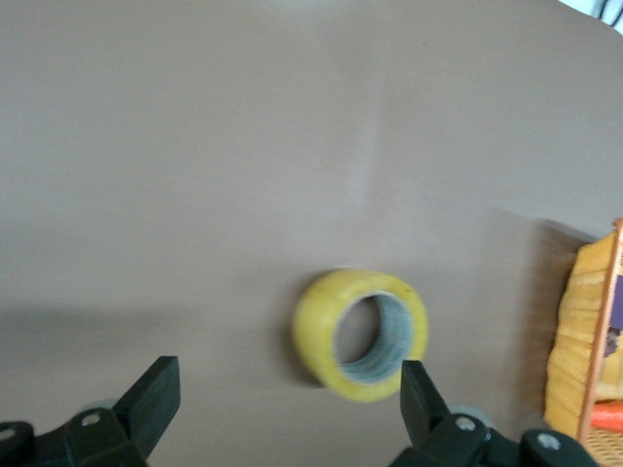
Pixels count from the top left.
- Quick check: how far is the tape at column 321, row 336 from pixel column 290, row 27? [m]
- roughly 0.264m
- what is distance of the tape at column 321, row 336 to the camera
[m]
- The depth is 0.296m.
- i need the depth for pixel column 171, row 314
[m]
- Roughly 0.298m.
- Depth to pixel column 117, row 206, please. [m]
- Estimated at 0.280m.
- I'm trying to figure out if pixel column 290, row 27 or pixel column 511, row 427 is closer to the camera. Which?
- It's pixel column 290, row 27.
- Estimate the distance from the camera to pixel column 254, row 125. [m]
- It's 0.318m away.
- What's the distance to pixel column 442, row 323 from the camera position? [m]
- 0.402m.
